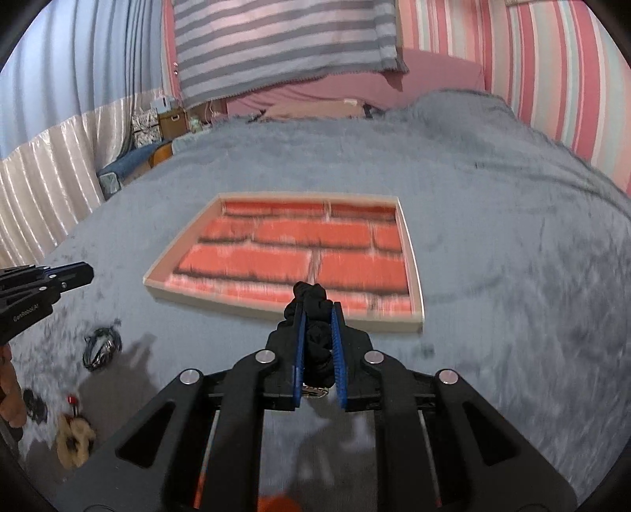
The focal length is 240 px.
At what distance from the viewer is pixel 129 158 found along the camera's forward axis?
53.11 inches

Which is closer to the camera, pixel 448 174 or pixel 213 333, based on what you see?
pixel 213 333

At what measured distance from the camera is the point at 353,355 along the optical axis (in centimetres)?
7.8

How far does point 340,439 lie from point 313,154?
2.332 feet

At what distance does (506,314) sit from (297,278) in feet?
0.88

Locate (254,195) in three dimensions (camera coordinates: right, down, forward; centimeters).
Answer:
(-11.2, -10.0, 42.8)

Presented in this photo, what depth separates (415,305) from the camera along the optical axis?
9.28 inches

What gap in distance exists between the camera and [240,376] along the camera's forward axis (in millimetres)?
64

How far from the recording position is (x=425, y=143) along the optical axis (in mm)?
811

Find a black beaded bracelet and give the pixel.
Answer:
[314,303]

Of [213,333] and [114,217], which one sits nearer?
[213,333]

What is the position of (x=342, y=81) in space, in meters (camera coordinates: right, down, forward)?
(0.191, -1.183, 1.405)

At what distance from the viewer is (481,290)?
10.09 inches

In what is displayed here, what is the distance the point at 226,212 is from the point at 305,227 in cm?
17.1

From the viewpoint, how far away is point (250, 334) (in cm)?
23.8

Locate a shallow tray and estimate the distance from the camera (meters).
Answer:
(276,309), 0.229 meters

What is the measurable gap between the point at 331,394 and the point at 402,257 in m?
0.21

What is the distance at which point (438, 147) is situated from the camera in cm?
76.1

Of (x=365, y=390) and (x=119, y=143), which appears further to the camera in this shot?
(x=119, y=143)
